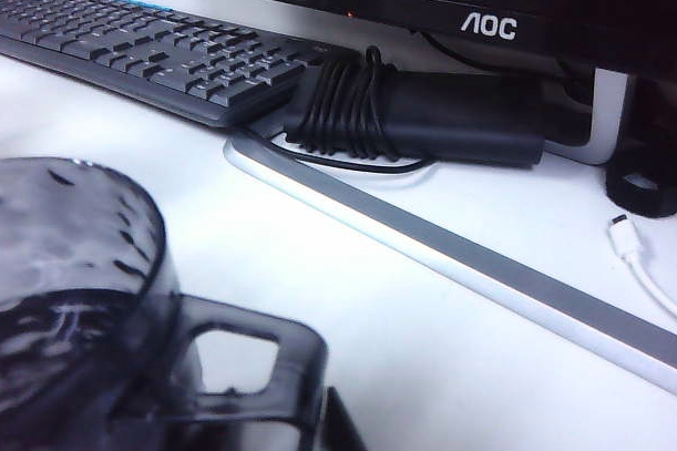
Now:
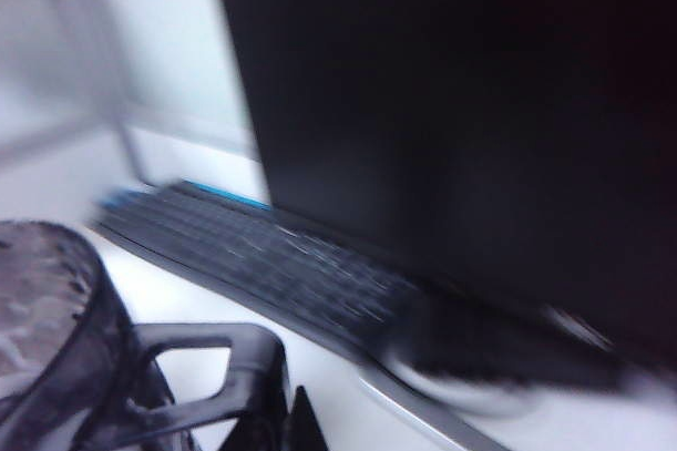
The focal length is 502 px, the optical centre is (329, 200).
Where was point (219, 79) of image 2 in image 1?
out of view
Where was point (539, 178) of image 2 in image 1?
out of view
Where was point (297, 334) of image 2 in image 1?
[164, 115]
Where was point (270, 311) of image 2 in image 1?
[131, 84]
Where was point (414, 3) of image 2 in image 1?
out of view
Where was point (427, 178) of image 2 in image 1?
out of view
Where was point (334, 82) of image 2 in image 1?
out of view
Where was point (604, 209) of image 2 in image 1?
out of view
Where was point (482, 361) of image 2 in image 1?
[377, 124]
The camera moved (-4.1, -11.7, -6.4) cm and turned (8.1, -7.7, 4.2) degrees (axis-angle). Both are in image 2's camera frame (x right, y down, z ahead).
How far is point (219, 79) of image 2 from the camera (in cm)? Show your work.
In image 1: out of view, so can't triangulate
Estimated depth ≈ 60.3 cm
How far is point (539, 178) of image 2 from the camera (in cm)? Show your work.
In image 1: out of view, so can't triangulate
Estimated depth ≈ 24.8 cm
